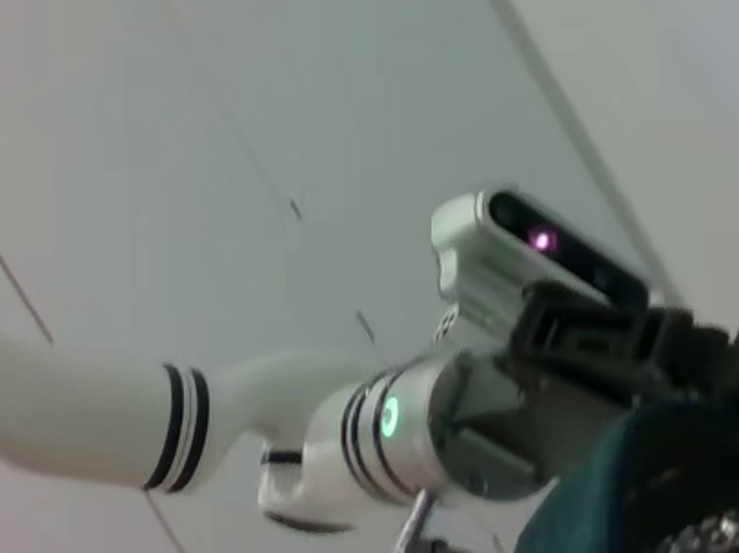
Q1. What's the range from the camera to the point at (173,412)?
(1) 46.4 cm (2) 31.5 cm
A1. 1

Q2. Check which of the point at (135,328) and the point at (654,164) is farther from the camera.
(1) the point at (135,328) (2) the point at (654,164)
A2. 1

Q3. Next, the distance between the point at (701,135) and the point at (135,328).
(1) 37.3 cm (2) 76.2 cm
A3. 2

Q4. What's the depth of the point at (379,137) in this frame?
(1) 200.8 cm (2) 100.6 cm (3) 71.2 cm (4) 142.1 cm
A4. 4

